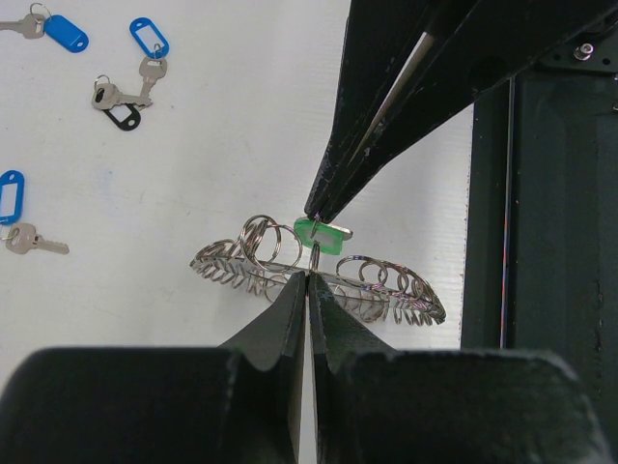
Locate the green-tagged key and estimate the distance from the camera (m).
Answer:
(314, 235), 0.151 m

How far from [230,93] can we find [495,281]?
0.891 feet

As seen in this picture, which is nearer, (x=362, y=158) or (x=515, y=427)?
(x=515, y=427)

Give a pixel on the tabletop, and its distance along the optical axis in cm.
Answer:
(193, 145), 32.2 cm

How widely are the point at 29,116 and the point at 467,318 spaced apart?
410mm

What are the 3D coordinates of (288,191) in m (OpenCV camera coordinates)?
(-0.019, -0.038, 0.311)

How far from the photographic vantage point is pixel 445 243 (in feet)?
0.982

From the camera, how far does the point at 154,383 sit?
0.105 ft

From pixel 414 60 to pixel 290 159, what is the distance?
228 millimetres

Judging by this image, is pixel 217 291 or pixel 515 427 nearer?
pixel 515 427

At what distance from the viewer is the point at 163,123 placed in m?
0.327

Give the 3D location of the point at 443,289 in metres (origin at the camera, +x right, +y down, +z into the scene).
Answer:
(0.102, 0.040, 0.292)

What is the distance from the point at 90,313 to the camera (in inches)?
11.69

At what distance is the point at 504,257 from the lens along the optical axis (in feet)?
0.979

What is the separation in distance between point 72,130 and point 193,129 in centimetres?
10.8

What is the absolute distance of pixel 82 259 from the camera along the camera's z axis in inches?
12.03

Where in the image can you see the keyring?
(386, 290)

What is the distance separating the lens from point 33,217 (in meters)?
0.314

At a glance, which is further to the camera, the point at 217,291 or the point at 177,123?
the point at 177,123

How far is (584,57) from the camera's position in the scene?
31.6cm
